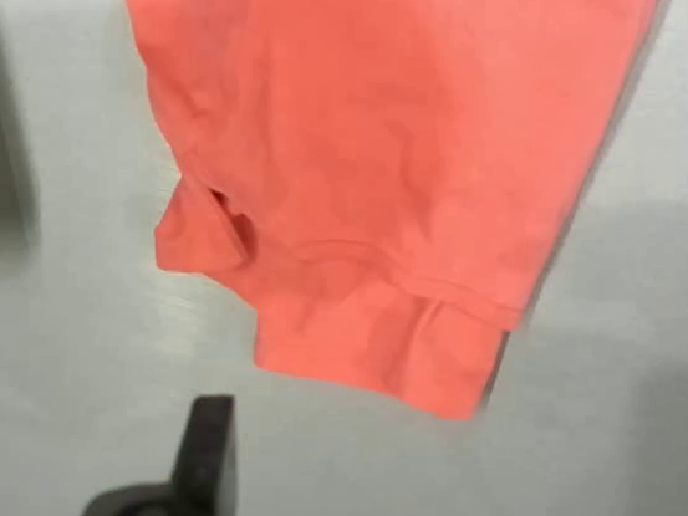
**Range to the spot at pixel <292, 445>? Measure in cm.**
about 61.2 centimetres

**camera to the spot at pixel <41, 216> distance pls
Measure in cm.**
about 58.5 centimetres

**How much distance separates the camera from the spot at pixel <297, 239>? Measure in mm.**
about 530 millimetres

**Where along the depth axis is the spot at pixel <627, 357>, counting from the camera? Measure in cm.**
about 52.8 centimetres

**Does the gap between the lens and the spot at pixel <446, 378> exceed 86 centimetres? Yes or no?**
no

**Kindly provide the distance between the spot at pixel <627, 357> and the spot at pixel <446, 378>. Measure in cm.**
about 10.4 centimetres

